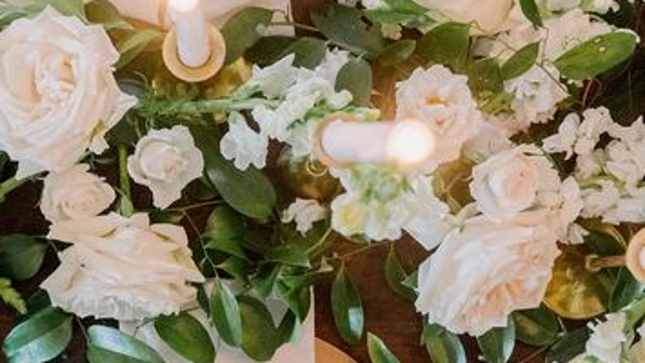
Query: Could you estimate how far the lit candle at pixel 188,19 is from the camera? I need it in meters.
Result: 1.23 m, roughly.
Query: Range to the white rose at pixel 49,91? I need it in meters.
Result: That's 1.21 m.
